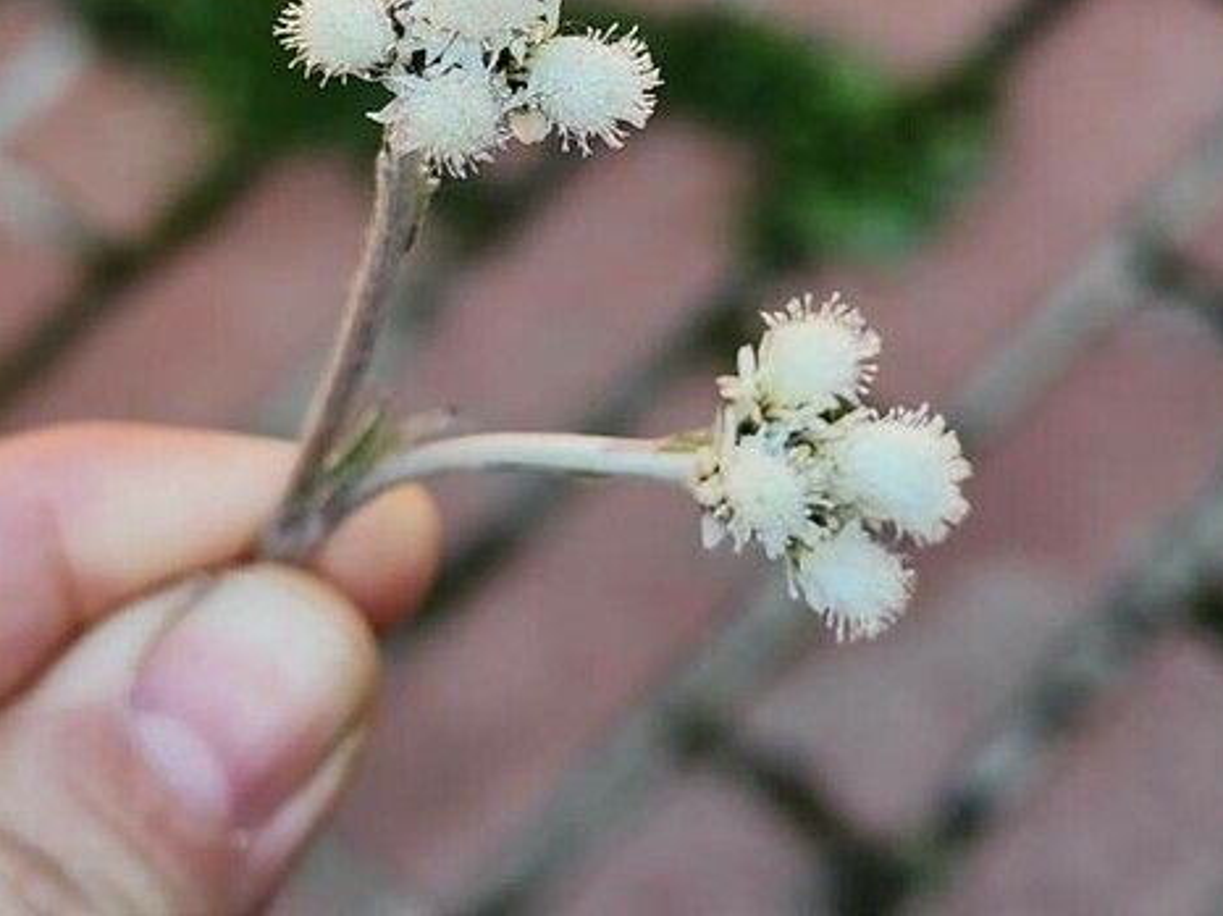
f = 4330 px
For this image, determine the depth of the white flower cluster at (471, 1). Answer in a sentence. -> In this image, the depth of the white flower cluster at (471, 1) is roughly 260 millimetres.
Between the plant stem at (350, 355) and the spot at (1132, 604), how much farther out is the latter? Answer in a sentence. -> Taking the plant stem at (350, 355) as the reference, the spot at (1132, 604) is farther away by 133 millimetres.
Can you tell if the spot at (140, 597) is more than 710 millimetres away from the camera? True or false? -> False.
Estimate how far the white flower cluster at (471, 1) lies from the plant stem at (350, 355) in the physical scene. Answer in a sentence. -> Going straight from the plant stem at (350, 355) to the white flower cluster at (471, 1) covers 40 millimetres.
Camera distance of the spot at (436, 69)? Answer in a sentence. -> The spot at (436, 69) is at a depth of 264 millimetres.
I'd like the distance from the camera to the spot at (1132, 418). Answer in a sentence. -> The spot at (1132, 418) lies at roughly 435 millimetres from the camera.
